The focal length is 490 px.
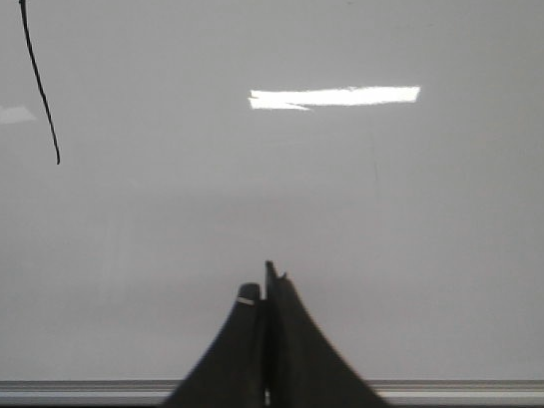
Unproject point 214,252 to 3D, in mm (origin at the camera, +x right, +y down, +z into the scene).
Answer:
(-42, 35, 355)

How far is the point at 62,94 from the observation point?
34.6 centimetres

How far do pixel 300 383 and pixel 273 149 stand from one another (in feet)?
0.901

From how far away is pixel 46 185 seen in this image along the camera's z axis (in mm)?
354

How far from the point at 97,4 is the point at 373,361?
1.049ft

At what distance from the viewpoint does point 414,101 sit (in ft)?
1.093

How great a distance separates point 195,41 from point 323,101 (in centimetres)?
9.9

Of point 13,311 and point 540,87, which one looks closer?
point 540,87

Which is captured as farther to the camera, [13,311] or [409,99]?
[13,311]

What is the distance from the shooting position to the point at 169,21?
1.104 ft

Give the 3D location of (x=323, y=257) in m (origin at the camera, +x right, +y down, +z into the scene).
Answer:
(0.037, 0.038, 0.353)

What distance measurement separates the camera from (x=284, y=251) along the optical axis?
0.353m

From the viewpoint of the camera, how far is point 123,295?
36.6 centimetres

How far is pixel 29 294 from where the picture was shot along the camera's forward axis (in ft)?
1.212

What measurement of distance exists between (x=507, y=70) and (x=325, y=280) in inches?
7.37

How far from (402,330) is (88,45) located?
0.990ft

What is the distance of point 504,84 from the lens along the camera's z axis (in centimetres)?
32.9

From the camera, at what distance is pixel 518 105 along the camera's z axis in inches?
12.98

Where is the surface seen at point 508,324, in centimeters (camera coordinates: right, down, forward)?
(16.6, 8.4, 35.6)

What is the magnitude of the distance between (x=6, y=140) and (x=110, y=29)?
0.361 feet
